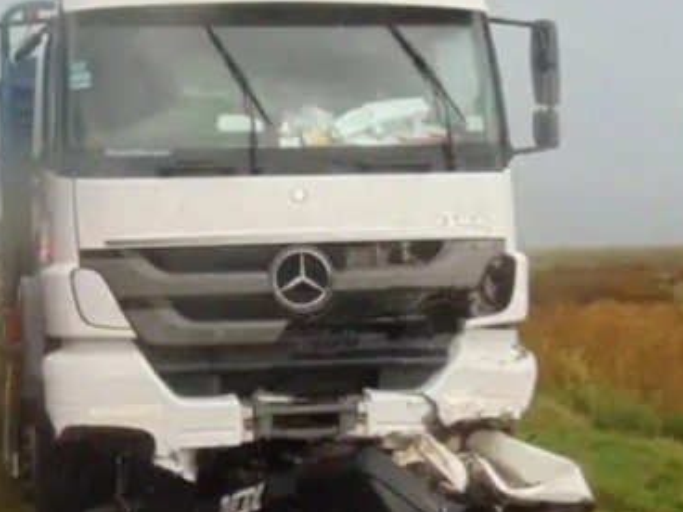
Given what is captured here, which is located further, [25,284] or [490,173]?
[25,284]

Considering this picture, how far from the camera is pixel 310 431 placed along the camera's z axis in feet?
27.4

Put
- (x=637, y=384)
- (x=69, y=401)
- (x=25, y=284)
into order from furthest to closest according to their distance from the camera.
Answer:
(x=637, y=384), (x=25, y=284), (x=69, y=401)

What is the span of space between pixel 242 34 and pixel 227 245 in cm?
109

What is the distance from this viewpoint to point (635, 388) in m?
19.4

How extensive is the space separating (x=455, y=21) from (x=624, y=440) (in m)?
6.23

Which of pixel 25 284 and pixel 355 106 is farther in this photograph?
pixel 25 284

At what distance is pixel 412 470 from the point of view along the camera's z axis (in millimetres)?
8353

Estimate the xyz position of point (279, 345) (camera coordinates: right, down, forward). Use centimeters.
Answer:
(-29, 42, 830)

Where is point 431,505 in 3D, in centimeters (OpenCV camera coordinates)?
(40, 112, 801)

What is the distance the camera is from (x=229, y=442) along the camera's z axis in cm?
816

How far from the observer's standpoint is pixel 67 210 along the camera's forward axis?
322 inches

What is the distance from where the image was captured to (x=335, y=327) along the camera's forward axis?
8.39 meters

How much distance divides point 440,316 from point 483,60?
1308 millimetres

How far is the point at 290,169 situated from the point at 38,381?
184 cm

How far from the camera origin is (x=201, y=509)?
336 inches

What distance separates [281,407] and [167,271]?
32.4 inches

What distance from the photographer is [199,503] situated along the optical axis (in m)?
8.56

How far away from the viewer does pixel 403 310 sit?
846 cm

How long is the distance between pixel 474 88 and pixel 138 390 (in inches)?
88.6

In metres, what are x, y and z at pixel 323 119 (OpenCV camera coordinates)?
(-0.09, -0.65, 8.48)

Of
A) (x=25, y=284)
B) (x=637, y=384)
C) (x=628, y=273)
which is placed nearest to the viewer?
(x=25, y=284)
